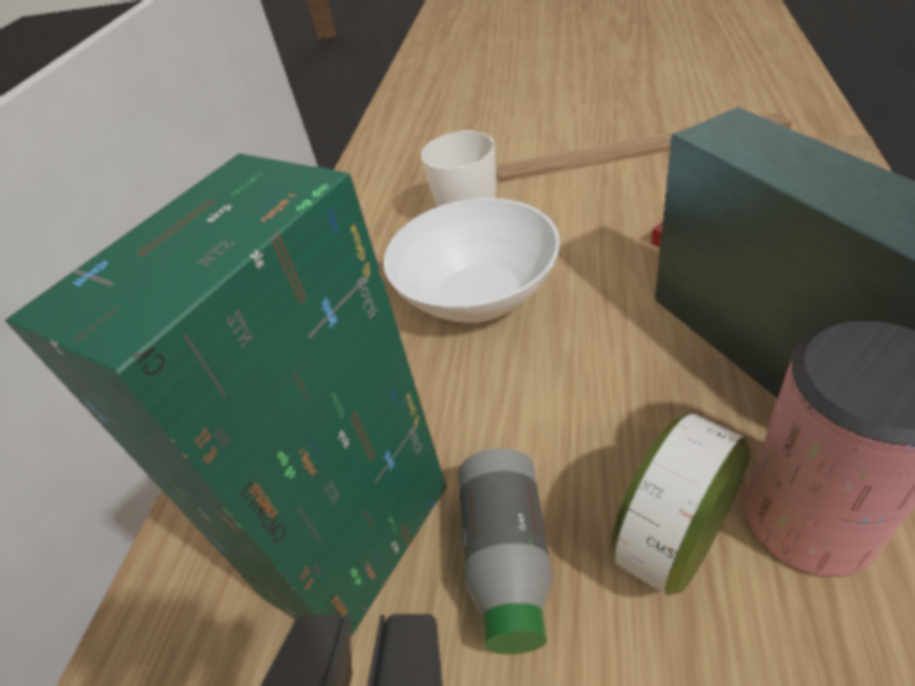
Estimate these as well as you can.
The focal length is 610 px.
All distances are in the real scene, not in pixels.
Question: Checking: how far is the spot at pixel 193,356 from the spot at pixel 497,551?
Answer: 179 mm

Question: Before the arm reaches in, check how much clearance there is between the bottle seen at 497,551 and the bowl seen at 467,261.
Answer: 115 mm

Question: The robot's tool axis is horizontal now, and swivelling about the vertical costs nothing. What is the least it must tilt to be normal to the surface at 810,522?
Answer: 0°

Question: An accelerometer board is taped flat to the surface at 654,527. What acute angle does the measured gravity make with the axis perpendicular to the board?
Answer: 52°

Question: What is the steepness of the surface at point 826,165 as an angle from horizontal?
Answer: 0°

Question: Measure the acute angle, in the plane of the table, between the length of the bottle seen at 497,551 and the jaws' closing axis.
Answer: 87°

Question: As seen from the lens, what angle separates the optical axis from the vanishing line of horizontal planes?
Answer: 44°

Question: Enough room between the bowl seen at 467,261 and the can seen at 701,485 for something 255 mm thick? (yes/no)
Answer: No

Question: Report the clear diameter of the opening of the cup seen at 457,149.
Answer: 62 mm

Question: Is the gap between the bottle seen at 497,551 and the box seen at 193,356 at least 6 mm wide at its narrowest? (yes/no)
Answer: Yes

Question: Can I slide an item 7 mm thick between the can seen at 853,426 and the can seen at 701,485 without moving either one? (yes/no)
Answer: No

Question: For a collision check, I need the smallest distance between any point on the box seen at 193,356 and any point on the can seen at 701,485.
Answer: 108 mm

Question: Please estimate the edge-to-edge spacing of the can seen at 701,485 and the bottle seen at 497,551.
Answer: 31 mm

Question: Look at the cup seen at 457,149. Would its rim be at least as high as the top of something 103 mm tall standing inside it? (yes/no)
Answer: No

